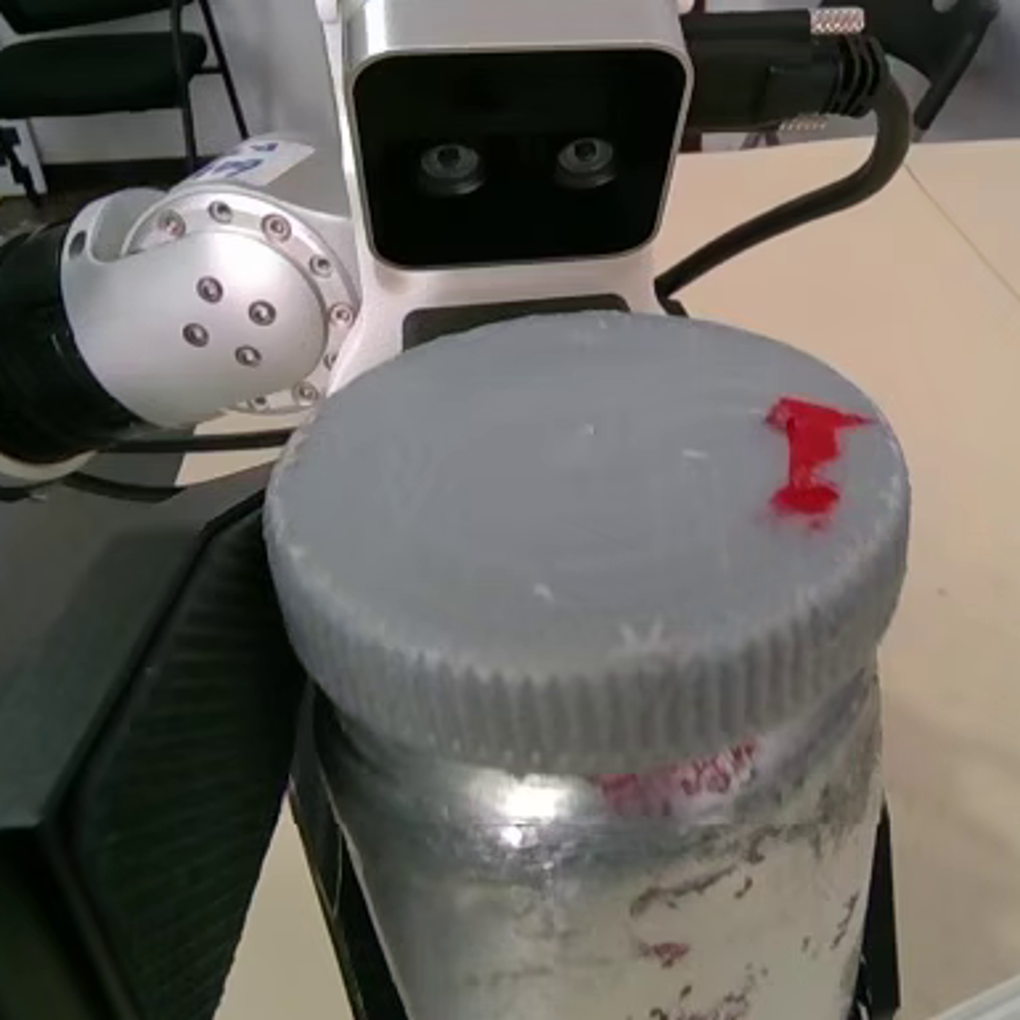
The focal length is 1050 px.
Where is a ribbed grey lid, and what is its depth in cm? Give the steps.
Location: (547, 552)
Edges: (268, 541), (904, 541)
Size in the image = 904 - 268 = 636 px
Actual size ≈ 4.4 cm
Distance = focal length * actual size / size in the image = 1050 * 4.4 / 636 = 7.3 cm
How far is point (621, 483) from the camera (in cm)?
7.4
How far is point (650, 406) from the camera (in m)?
0.083
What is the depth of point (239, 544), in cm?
7.4
